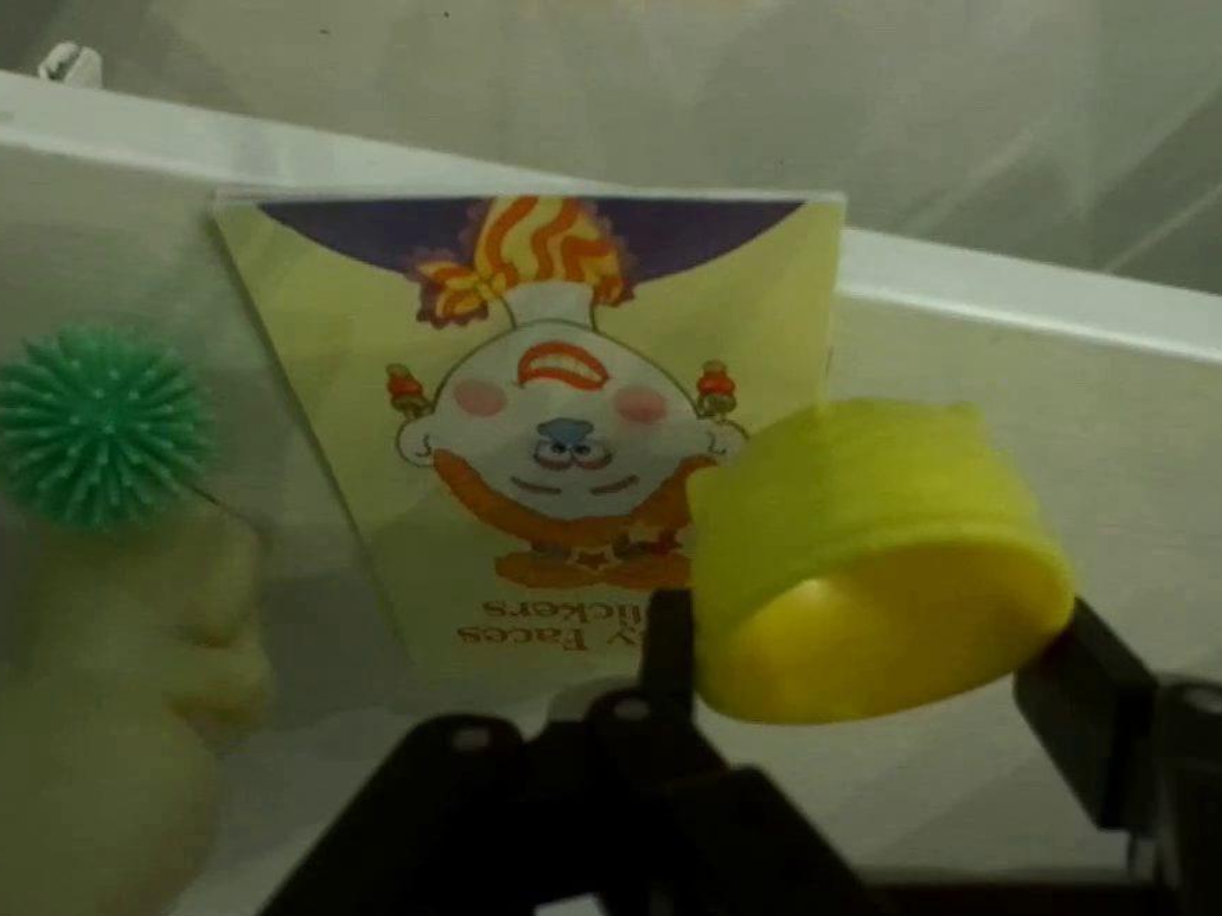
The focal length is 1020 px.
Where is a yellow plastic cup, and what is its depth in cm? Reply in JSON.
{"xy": [856, 482], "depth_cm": 13.4}
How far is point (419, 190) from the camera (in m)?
0.162
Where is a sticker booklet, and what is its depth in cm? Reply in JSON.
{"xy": [542, 416], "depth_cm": 20.0}
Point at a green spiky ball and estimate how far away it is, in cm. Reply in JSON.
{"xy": [99, 428], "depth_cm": 17.3}
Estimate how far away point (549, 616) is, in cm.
25.9
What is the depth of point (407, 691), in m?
0.295
